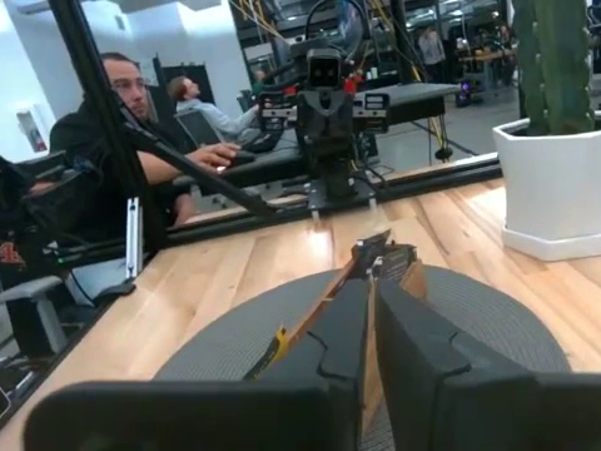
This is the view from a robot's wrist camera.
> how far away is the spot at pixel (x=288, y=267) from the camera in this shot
0.585 m
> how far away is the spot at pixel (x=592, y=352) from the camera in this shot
0.299 m
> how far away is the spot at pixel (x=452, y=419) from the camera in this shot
0.058 m
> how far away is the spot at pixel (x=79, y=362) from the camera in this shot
0.483 m
